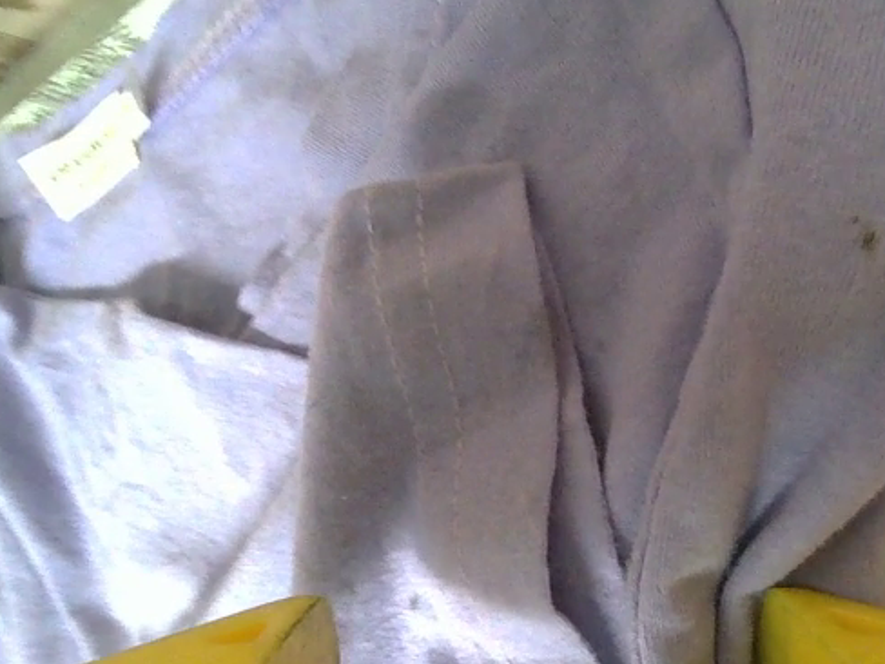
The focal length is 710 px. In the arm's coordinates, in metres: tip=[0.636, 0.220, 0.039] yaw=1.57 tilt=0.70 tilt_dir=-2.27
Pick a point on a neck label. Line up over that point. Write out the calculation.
Neck label: pixel (82, 153)
Spot straight below the gripper: (583, 602)
Error right in the picture ≈ -0.148 m
Error up in the picture ≈ 0.090 m
Picture right, in the arm's axes = (cos(yaw), sin(yaw)) = (cos(1.57), sin(1.57)) = (0.001, 1.000)
Picture up, in the arm's axes = (-sin(yaw), cos(yaw)) = (-1.000, 0.001)
Move = error right × picture right + error up × picture up = -0.148 × (0.001, 1.000) + 0.090 × (-1.000, 0.001) = (-0.090, -0.148) m
Goal = tip + move = (0.636, 0.220) + (-0.090, -0.148) = (0.546, 0.072) m
Distance to move = √((-0.090)² + (-0.148)²) = 0.173 m
Lined up to begin with (within 0.02 m)? 0.173 ≥ 0.02, so no
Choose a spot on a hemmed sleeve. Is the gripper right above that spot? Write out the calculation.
Hemmed sleeve: pixel (436, 392)
Spot straight below the gripper: (583, 602)
Error right in the picture ≈ -0.023 m
Error up in the picture ≈ 0.030 m
Picture right, in the arm's axes = (cos(yaw), sin(yaw)) = (cos(1.57), sin(1.57)) = (0.001, 1.000)
Picture up, in the arm's axes = (-sin(yaw), cos(yaw)) = (-1.000, 0.001)
Move = error right × picture right + error up × picture up = -0.023 × (0.001, 1.000) + 0.030 × (-1.000, 0.001) = (-0.030, -0.023) m
Goal = tip + move = (0.636, 0.220) + (-0.030, -0.023) = (0.606, 0.197) m
Distance to move = √((-0.030)² + (-0.023)²) = 0.038 m
Lined up (within 0.02 m)? 0.038 ≥ 0.02, so no
